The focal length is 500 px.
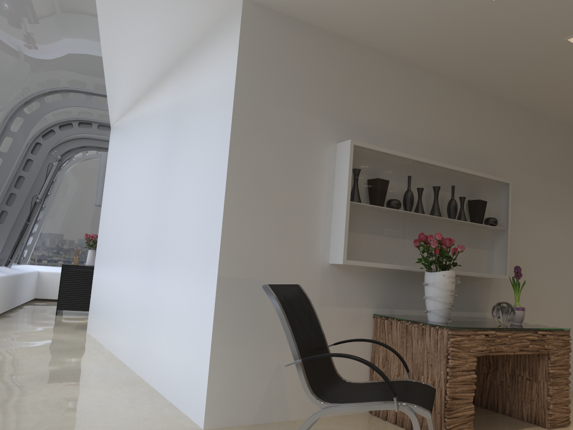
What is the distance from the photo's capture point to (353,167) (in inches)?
145

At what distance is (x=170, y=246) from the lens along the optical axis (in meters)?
4.14

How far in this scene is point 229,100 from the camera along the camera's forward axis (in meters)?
3.44

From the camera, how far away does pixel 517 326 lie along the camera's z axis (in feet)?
12.3

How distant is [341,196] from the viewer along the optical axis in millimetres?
3690

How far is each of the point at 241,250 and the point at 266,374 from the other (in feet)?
2.85

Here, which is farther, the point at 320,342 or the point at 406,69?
the point at 406,69

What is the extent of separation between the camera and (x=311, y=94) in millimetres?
3721

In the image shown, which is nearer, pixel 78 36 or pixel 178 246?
pixel 178 246

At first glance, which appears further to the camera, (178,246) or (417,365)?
(178,246)

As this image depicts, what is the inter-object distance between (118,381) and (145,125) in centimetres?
268

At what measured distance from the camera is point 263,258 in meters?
3.43

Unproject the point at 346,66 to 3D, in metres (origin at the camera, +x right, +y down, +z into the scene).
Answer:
(0.47, -1.17, 3.91)

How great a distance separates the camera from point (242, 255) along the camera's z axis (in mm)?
3350

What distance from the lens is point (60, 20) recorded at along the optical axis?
15.7ft

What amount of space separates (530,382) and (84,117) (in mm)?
7242

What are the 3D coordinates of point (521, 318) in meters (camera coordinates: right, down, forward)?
(1.90, 0.84, 4.01)

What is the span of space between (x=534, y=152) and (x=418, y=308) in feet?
7.45

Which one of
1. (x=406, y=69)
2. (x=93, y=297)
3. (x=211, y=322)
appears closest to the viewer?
(x=211, y=322)

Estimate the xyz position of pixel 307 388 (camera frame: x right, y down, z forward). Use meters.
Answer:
(0.11, 0.89, 2.54)

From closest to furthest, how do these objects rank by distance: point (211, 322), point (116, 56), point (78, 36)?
point (211, 322)
point (116, 56)
point (78, 36)

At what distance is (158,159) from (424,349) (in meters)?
2.98

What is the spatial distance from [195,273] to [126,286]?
1.96 metres
